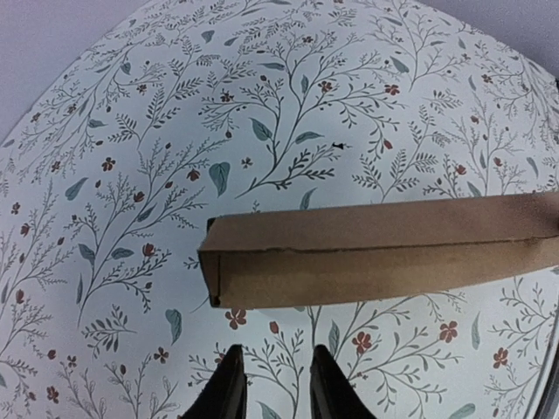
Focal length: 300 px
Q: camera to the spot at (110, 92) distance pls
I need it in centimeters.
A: 31.8 cm.
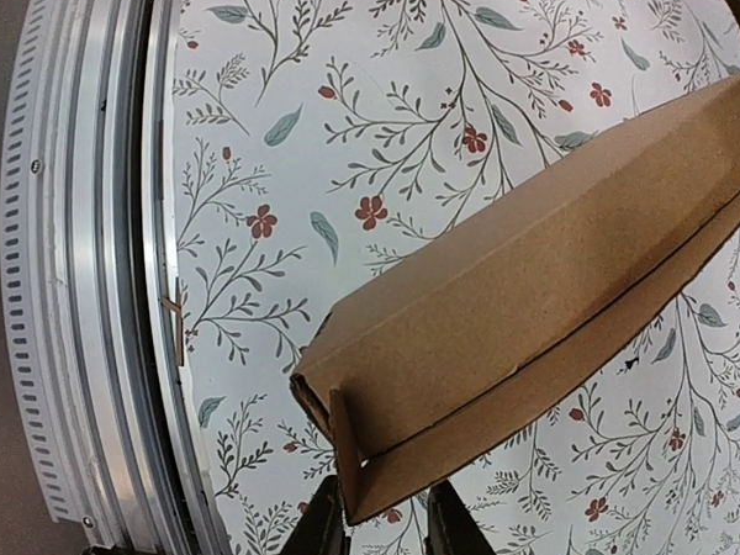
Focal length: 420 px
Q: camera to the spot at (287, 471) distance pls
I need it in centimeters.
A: 24.0 cm.
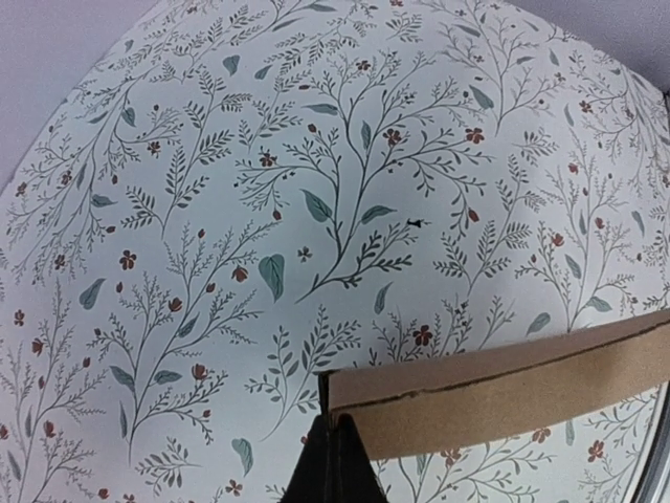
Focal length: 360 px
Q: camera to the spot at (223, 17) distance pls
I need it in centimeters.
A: 35.3 cm.
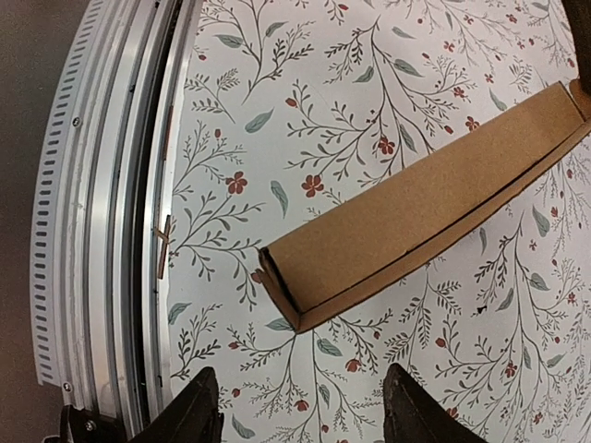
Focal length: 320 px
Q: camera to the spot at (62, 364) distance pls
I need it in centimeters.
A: 23.8 cm.
